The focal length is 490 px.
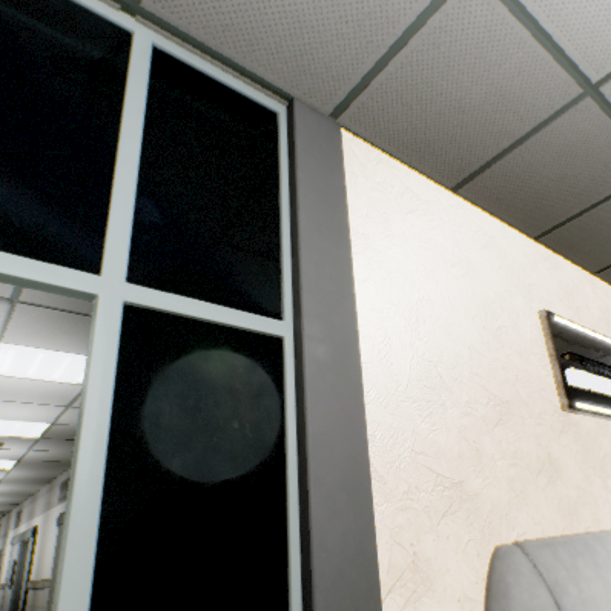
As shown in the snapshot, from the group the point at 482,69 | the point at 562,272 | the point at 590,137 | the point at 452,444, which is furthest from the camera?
the point at 562,272

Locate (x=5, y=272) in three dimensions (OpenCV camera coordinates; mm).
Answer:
(-854, -85, 1600)

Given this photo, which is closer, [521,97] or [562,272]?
[521,97]

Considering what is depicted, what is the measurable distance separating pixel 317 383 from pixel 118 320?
29.0 inches

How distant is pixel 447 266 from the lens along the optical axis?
290 cm

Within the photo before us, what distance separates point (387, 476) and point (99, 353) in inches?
46.7

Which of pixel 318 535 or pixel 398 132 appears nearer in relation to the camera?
pixel 318 535

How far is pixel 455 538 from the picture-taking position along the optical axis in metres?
2.06

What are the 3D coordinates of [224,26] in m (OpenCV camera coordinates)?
(-0.32, -1.19, 2.32)

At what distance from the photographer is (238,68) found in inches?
98.8

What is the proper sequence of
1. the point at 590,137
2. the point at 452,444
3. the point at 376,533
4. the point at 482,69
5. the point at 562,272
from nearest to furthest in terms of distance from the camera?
the point at 376,533 → the point at 452,444 → the point at 482,69 → the point at 590,137 → the point at 562,272

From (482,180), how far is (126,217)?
2.24m

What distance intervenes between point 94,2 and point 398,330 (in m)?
1.86

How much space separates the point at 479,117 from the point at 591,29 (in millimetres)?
644

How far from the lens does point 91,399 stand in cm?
157

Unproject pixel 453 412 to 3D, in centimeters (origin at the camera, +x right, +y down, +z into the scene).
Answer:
(77, 55, 240)

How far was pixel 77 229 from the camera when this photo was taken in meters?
1.81

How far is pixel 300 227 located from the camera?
2.27 m

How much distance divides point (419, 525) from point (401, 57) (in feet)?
7.09

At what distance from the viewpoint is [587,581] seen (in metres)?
2.06

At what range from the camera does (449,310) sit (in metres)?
2.73

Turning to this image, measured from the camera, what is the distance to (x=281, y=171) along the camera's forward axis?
2468 millimetres
